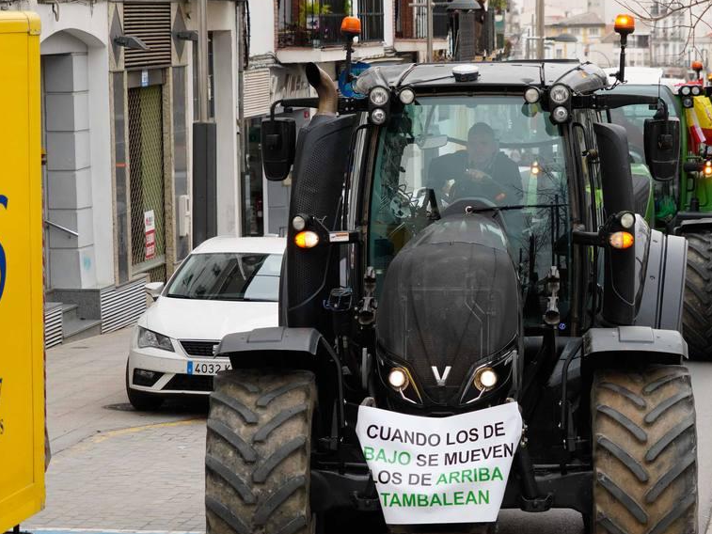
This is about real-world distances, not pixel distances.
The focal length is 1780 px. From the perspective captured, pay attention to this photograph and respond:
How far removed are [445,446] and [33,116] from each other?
2482 millimetres

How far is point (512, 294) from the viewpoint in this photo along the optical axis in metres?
8.76

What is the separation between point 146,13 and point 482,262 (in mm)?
18746

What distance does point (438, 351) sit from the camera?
28.2 ft

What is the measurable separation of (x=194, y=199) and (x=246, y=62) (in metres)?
8.32

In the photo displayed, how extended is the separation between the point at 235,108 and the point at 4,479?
25.1 metres

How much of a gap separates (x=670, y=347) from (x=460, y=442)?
1239 millimetres

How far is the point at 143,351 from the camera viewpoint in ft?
53.0

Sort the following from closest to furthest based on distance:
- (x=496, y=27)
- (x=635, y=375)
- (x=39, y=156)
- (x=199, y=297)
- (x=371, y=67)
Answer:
(x=39, y=156) → (x=635, y=375) → (x=371, y=67) → (x=199, y=297) → (x=496, y=27)

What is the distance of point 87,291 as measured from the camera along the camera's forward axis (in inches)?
926

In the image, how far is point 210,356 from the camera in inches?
625

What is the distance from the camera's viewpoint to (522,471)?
879 centimetres

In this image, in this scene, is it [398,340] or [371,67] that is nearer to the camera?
[398,340]

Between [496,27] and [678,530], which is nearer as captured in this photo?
[678,530]

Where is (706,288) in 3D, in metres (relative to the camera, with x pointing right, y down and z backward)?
(3.58, 0.22, -18.04)

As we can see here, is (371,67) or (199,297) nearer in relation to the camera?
(371,67)

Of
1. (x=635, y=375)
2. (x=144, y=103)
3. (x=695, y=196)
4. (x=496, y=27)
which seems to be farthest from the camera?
(x=496, y=27)

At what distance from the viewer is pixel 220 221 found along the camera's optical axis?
3153 cm

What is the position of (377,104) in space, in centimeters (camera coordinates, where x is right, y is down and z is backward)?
(12, -88, -962)

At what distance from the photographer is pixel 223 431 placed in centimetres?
877

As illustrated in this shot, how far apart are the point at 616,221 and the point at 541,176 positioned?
0.51 m

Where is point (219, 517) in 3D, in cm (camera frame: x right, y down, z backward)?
(-66, 121, -867)

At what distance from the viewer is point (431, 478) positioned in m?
8.39
